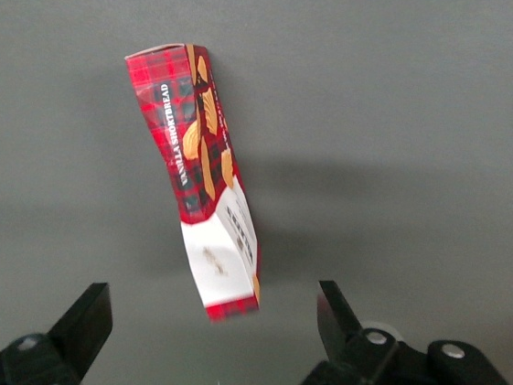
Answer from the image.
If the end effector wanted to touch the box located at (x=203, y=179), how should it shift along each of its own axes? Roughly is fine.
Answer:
1 cm left, 3 cm up, 10 cm forward
